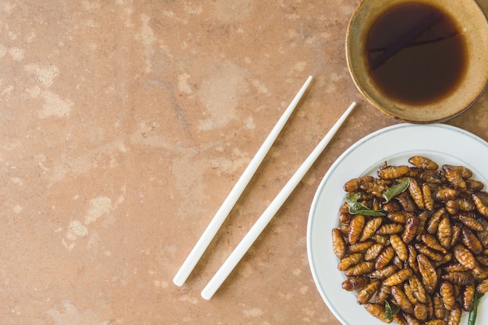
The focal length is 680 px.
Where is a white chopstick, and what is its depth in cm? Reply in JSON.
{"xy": [235, 192], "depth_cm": 64.4}
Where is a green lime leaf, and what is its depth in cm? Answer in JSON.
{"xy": [364, 210], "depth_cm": 60.9}
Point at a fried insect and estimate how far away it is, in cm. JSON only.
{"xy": [393, 171], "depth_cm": 61.4}
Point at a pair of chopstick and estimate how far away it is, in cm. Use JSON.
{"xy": [266, 212], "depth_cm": 64.1}
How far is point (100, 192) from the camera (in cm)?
66.7
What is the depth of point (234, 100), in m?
0.65
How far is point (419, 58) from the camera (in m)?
0.61
